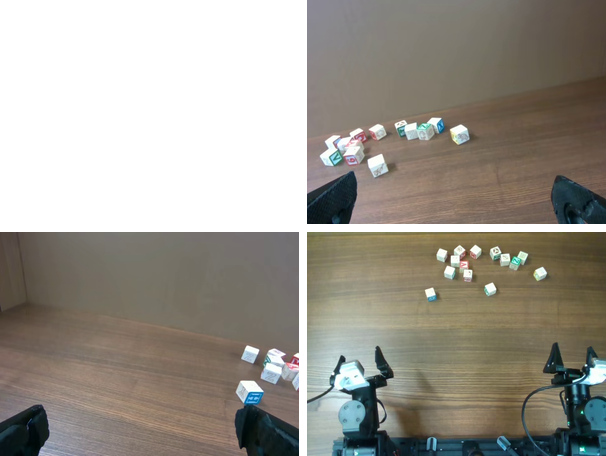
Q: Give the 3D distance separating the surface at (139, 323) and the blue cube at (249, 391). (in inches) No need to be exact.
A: Around 15 inches.
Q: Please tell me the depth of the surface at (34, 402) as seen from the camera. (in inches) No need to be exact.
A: Looks like 12 inches.
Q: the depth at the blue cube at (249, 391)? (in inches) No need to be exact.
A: It's 14 inches away.
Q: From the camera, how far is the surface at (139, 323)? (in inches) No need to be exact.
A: The depth is 25 inches.
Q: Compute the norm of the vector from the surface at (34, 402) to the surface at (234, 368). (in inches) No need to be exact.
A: I'd say 16 inches.
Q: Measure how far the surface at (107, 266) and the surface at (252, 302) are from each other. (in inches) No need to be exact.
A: Roughly 16 inches.
